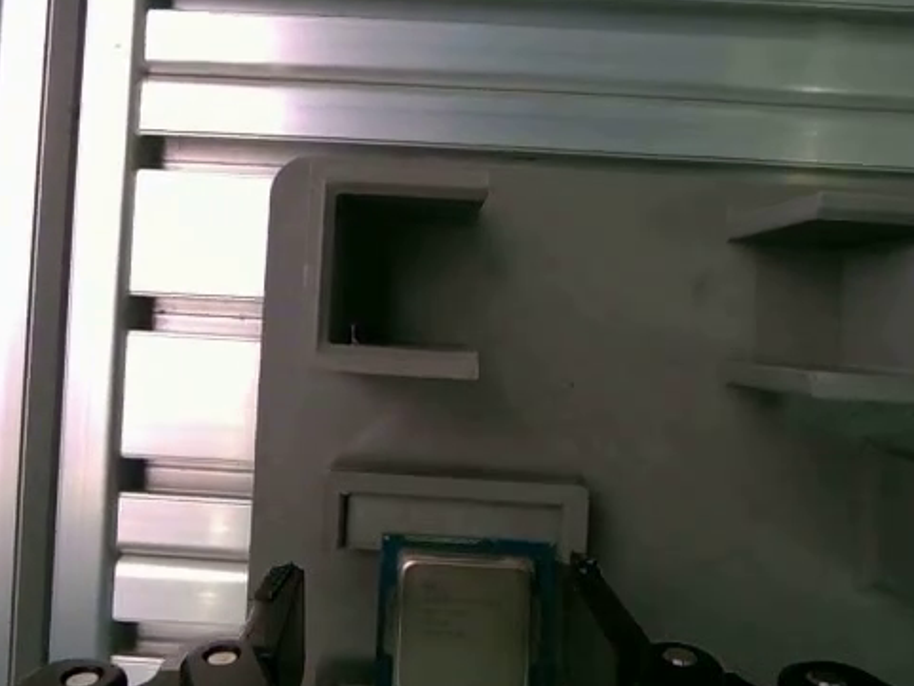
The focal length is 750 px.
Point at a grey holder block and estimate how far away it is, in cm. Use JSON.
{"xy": [875, 285], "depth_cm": 16.0}
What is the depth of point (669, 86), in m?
0.185
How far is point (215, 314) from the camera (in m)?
0.187
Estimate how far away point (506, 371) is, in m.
0.177
